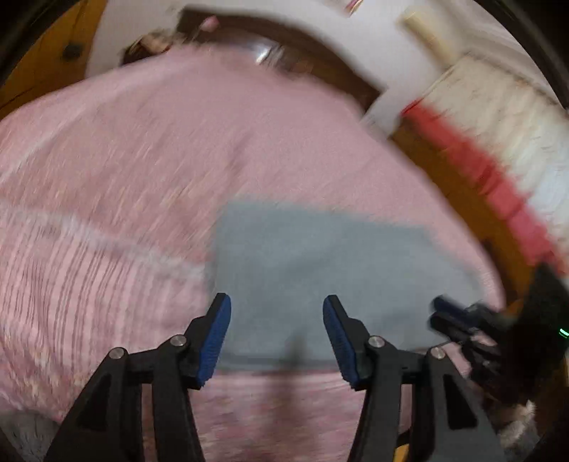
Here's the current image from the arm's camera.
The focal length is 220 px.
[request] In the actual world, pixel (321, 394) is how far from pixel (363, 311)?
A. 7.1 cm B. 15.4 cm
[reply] A. 7.1 cm
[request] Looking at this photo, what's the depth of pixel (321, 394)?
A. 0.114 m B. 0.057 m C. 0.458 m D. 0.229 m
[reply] A. 0.114 m
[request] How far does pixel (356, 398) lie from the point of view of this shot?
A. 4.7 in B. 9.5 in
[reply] A. 4.7 in
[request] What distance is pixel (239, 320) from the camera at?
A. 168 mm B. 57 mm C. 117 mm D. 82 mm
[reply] C. 117 mm
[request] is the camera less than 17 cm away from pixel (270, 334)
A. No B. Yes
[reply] B. Yes
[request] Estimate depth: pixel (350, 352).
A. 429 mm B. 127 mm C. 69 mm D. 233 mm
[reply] C. 69 mm
